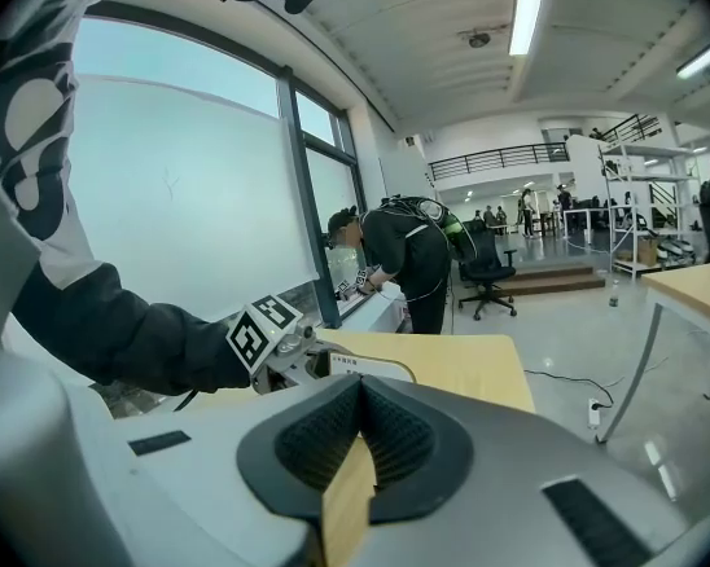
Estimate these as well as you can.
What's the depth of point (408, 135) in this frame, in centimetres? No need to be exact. 263cm.
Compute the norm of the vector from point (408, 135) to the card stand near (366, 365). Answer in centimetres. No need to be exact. 355cm.
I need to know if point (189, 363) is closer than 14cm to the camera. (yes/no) No.
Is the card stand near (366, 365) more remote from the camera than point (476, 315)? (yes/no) No.
